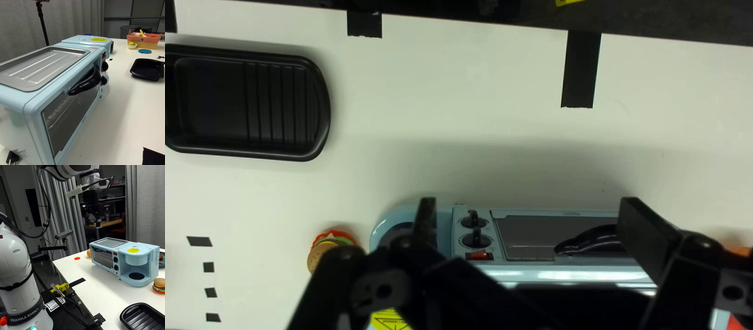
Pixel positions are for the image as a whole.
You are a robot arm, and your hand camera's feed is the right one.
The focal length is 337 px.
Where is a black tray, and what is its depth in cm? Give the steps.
Position in the image: (211, 101)
Edges: (242, 156), (250, 52)
Size in pixels = sqrt((250 - 242)^2 + (156 - 52)^2) = 104 px
Actual size ≈ 15.2 cm
Distance from the camera = focal length * actual size / size in pixels = 337 * 15.2 / 104 = 49.3 cm
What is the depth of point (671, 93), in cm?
51.7
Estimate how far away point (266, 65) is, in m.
0.484
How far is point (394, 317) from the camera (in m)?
0.367
